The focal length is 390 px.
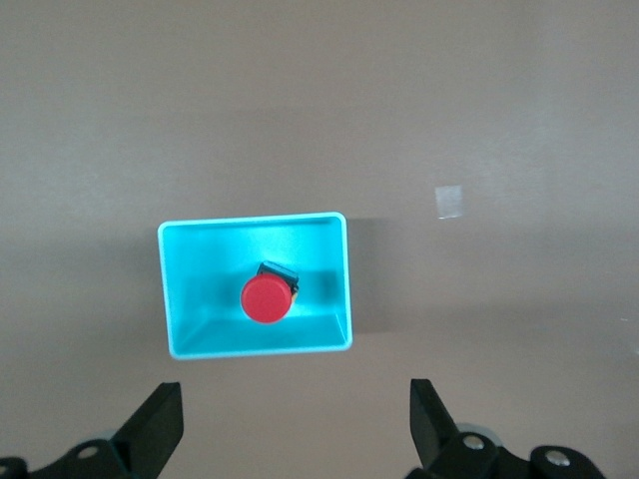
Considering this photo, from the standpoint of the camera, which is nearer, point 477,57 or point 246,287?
point 246,287

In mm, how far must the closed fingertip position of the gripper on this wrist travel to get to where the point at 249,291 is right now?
139

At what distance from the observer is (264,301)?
294 millimetres

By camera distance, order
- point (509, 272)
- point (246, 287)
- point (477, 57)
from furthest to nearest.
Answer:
1. point (509, 272)
2. point (477, 57)
3. point (246, 287)

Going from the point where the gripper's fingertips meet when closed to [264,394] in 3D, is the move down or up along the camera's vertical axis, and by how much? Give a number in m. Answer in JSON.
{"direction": "down", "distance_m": 0.089}

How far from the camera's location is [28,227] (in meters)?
0.36

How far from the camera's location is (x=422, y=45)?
0.35 meters

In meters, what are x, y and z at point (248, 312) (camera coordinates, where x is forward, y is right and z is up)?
(0.296, -0.057, -0.053)

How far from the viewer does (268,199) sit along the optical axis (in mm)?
364

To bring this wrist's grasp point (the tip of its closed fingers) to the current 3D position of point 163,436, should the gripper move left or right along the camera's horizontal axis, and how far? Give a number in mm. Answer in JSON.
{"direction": "left", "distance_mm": 44}

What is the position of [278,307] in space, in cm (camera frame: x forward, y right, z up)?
(29.4, -3.4, -4.9)

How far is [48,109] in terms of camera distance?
352 mm

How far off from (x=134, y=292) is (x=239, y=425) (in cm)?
16.9

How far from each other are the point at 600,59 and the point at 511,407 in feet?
1.13

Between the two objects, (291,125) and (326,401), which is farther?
(326,401)

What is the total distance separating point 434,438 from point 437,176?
11.23 inches

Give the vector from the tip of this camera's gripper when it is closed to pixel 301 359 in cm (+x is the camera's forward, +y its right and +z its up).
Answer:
(21.9, -1.1, -5.3)

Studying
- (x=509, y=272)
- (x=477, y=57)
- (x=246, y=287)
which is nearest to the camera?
(x=246, y=287)

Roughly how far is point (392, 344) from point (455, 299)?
76mm

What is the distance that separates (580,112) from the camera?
35.7 centimetres

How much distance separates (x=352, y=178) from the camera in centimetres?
36.3

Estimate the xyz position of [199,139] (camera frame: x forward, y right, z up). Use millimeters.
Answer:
(357, -114, 97)

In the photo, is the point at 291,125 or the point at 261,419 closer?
the point at 291,125

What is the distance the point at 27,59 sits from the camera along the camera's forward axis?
34.7cm

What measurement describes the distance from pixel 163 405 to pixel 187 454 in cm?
31.8

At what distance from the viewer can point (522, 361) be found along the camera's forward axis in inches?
15.16

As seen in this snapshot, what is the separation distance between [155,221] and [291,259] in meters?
0.13
